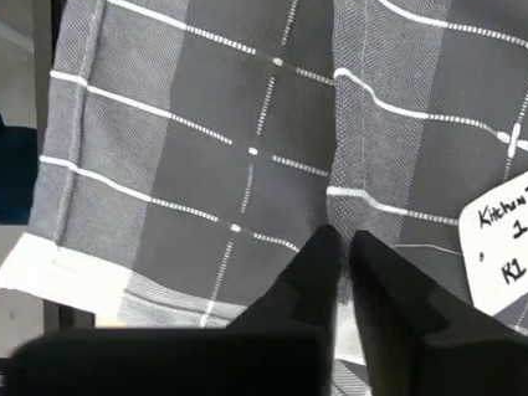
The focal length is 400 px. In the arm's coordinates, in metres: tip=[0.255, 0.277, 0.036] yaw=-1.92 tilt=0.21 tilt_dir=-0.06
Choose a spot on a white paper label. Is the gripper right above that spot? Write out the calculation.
White paper label: pixel (517, 241)
Going straight down, the gripper lands at: (342, 206)
Gap right in the picture: about 0.065 m
Gap up in the picture: about -0.012 m
Picture right, in the arm's axes = (cos(yaw), sin(yaw)) = (cos(-1.92), sin(-1.92)) = (-0.342, -0.940)
Picture up, in the arm's axes = (-sin(yaw), cos(yaw)) = (0.940, -0.342)
Move = gap right * picture right + gap up * picture up = 0.065 * (-0.342, -0.940) + (-0.012) * (0.940, -0.342) = (-0.034, -0.057) m
Goal = tip + move = (0.255, 0.277) + (-0.034, -0.057) = (0.221, 0.220) m
Distance to move = sqrt((-0.034)^2 + (-0.057)^2) = 0.066 m
Lined up (within 0.02 m)? 0.066 >= 0.02, so no
